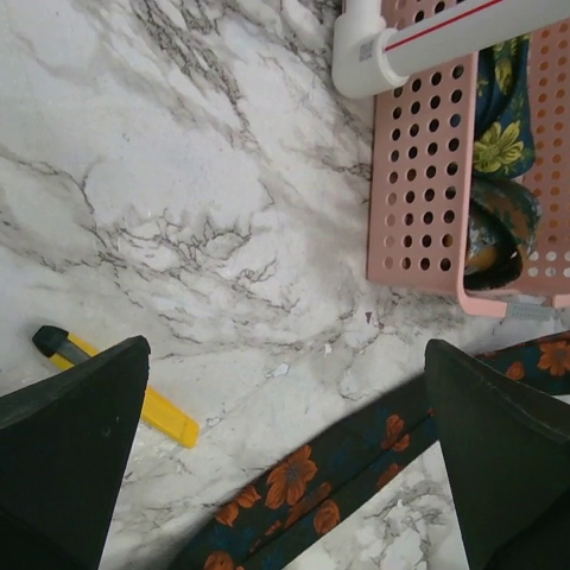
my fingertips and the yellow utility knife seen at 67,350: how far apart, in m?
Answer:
0.113m.
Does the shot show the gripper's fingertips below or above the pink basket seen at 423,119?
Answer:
Below.
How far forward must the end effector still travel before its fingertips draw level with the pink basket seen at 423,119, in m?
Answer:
0.199m.
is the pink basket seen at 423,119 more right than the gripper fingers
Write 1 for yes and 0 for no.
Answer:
1
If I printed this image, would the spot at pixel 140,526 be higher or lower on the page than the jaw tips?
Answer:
Lower.
